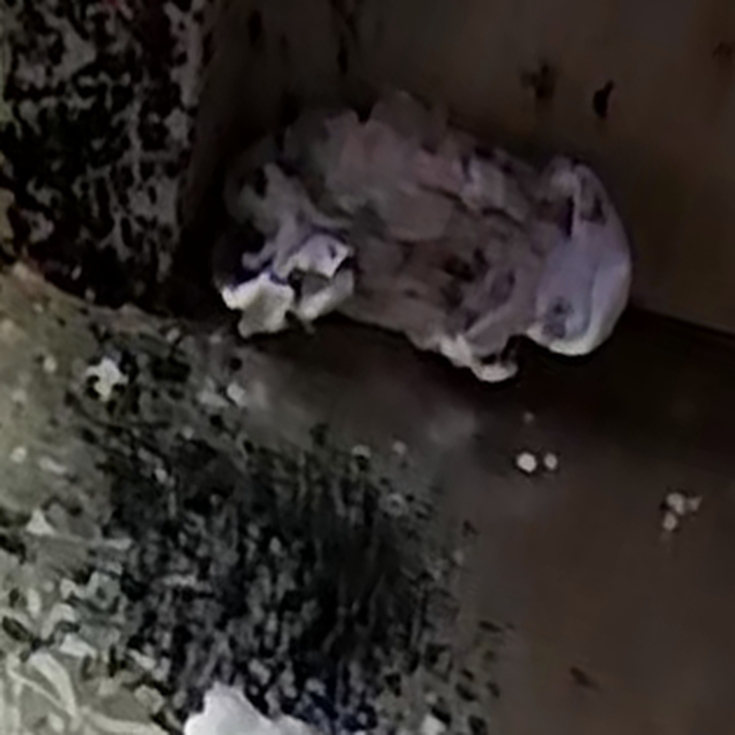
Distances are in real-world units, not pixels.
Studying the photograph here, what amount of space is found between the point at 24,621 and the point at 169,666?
2.6 centimetres

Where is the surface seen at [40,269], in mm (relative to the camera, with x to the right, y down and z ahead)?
(-67, -20, 328)

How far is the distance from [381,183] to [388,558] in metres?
0.075

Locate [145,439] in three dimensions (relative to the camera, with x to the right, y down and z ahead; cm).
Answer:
(-4.2, 1.4, 30.0)

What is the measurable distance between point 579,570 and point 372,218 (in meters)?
0.080

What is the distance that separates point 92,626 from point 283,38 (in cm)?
13.3

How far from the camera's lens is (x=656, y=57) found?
0.318 m

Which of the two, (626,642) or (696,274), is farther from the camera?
(696,274)

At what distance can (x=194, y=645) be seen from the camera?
26.6 centimetres

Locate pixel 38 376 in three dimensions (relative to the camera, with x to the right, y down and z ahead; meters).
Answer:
(-0.064, 0.002, 0.307)

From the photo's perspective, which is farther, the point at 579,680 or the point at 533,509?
the point at 533,509

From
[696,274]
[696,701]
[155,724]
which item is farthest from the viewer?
[696,274]

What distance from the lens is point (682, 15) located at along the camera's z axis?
12.19 inches

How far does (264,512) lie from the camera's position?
0.931ft

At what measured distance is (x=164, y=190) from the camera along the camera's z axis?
1.021 feet

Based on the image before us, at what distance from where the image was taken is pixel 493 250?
329 millimetres

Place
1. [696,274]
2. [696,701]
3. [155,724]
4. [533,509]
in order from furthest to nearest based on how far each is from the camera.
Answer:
[696,274] > [533,509] > [696,701] > [155,724]

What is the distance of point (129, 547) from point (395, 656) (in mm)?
51

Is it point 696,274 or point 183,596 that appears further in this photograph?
point 696,274

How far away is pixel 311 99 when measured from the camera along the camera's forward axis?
1.112 feet

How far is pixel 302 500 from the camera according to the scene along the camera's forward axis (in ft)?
0.965

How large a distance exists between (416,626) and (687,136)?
12.0 centimetres

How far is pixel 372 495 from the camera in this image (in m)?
0.301
